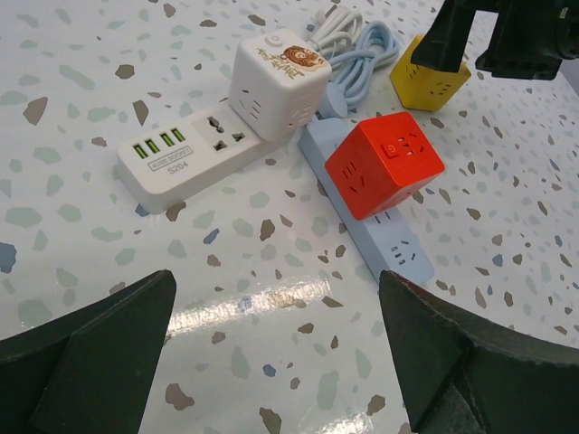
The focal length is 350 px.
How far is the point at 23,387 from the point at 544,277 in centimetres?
46.9

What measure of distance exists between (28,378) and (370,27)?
1.554ft

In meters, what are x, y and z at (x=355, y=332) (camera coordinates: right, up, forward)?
(0.048, -0.090, 0.283)

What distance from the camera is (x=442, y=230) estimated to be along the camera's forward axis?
0.37 m

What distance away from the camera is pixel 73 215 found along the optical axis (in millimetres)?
243

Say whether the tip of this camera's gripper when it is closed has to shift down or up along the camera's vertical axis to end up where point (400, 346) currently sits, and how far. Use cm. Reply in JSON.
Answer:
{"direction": "down", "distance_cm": 1.9}

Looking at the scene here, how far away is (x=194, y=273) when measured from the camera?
0.841 feet

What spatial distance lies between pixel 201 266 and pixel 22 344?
185 millimetres

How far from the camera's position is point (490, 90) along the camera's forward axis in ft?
1.75

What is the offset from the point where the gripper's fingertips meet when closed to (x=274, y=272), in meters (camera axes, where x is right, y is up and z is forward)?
(-0.008, -0.017, 0.131)

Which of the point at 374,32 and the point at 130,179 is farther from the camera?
the point at 374,32

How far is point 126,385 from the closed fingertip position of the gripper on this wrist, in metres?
0.07

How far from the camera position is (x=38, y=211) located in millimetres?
236

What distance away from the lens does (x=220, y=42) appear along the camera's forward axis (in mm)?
368

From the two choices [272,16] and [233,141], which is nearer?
[233,141]

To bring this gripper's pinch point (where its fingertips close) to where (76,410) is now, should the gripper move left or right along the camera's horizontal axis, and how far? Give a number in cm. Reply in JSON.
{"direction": "left", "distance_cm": 4.3}

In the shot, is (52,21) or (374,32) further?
(374,32)

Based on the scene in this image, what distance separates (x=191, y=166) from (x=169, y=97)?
98 mm

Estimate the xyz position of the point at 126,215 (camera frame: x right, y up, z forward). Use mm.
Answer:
(-124, 3, 257)

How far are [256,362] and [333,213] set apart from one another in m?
0.15

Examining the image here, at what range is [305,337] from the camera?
0.872 ft

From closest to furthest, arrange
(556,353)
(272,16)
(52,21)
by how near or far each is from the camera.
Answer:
(556,353)
(52,21)
(272,16)

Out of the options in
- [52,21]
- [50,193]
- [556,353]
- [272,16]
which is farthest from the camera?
[272,16]

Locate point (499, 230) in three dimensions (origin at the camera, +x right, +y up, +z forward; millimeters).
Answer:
(235, -12, 401)

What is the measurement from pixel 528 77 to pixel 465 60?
0.815ft

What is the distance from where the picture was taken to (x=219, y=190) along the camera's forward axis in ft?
0.96

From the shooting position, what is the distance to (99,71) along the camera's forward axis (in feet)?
0.98
